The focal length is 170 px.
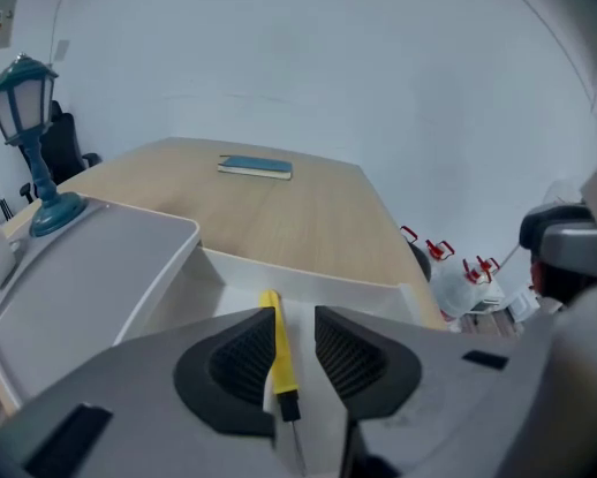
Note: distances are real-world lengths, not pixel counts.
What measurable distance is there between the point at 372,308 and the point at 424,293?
13.4 cm

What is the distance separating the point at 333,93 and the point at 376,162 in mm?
372

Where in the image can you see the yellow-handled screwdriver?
[277,328]

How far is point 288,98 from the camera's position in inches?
23.66

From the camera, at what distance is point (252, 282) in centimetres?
17.6

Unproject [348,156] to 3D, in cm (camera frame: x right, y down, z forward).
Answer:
(23.8, -38.5, 73.9)

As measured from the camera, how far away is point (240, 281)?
176mm

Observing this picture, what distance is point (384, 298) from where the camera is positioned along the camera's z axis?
0.598 ft

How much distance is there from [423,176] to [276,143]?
2.509 feet

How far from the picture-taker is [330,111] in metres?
0.621

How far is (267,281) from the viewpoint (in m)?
0.173

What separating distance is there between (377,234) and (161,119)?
116.2cm

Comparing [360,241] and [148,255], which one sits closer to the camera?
[148,255]

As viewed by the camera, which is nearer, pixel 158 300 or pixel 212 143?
pixel 158 300

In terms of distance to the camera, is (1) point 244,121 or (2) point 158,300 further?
(1) point 244,121

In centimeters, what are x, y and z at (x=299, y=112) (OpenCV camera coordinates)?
(0.6, -54.9, 63.7)

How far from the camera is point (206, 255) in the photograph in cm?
15.5

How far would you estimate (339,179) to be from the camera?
56.0 cm
